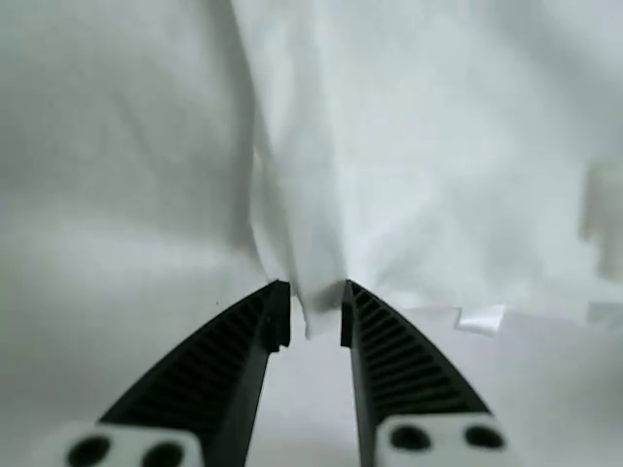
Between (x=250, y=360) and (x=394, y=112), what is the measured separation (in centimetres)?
7.5

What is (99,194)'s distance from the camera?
127 millimetres

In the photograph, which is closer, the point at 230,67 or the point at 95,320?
the point at 230,67

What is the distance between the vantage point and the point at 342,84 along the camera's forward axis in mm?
117

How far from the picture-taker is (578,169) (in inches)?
5.20

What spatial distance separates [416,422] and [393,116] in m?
0.079

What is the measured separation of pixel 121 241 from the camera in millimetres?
135

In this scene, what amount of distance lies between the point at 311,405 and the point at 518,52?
143 millimetres

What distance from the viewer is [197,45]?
4.25 inches

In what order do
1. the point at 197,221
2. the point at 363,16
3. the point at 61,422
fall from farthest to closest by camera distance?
the point at 61,422 > the point at 197,221 > the point at 363,16

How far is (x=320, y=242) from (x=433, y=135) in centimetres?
4.5

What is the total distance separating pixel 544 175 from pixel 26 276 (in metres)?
0.164

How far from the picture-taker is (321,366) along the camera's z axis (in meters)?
0.166

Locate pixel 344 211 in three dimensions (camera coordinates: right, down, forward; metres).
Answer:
(0.010, -0.006, 0.131)

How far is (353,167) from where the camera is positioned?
127 millimetres

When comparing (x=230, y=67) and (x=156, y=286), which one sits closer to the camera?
(x=230, y=67)

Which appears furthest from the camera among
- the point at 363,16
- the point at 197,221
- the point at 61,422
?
the point at 61,422

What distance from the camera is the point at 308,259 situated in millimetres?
136

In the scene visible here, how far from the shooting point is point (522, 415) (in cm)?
18.7

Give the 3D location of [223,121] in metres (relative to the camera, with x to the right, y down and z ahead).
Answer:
(-0.023, -0.030, 0.118)

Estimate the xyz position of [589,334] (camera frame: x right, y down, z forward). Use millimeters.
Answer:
(103, 38, 164)

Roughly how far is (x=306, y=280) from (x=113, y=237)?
0.060 metres

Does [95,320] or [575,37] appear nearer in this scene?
[575,37]
